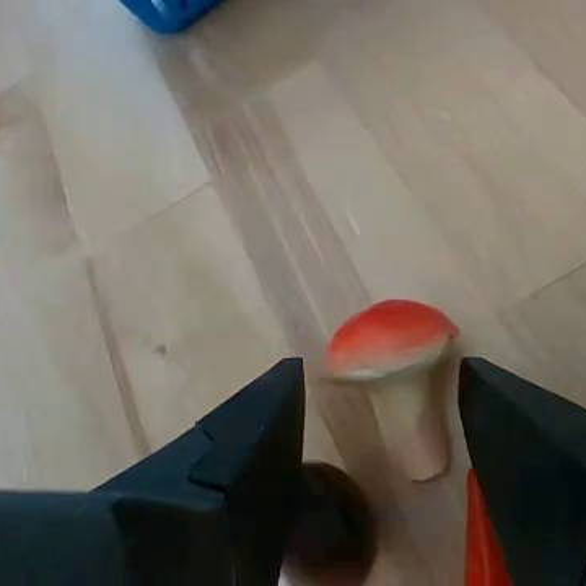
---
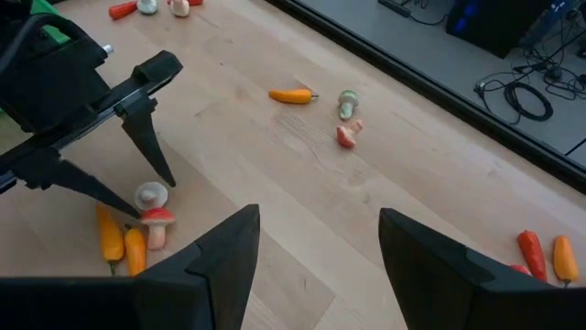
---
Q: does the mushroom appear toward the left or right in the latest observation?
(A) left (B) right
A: A
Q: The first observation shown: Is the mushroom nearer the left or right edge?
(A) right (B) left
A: A
